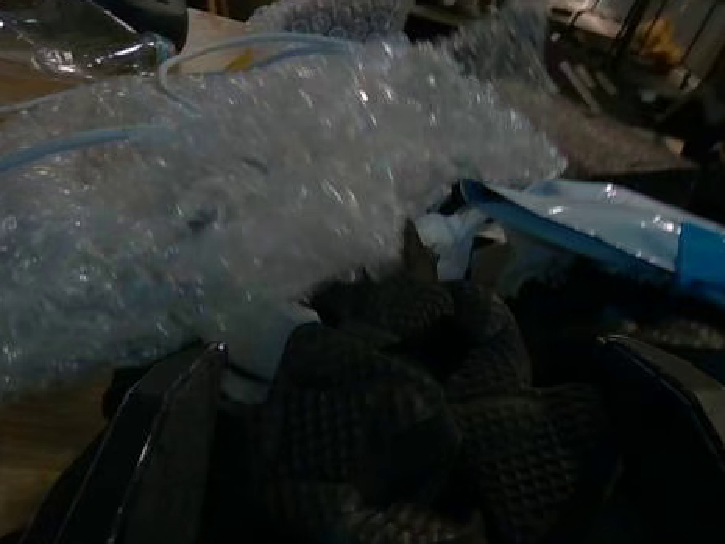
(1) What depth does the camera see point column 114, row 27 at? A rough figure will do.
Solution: It's about 332 millimetres away.
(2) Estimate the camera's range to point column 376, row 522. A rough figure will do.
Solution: About 91 millimetres.
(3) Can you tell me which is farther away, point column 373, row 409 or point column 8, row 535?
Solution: Point column 8, row 535, by depth.
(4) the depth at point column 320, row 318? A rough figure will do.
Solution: Looks like 117 millimetres.
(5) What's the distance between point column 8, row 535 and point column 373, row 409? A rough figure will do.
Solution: About 92 millimetres, straight-line.
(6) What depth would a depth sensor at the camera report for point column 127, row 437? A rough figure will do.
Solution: About 75 millimetres from the camera.
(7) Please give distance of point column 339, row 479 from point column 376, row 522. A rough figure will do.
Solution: approx 9 millimetres
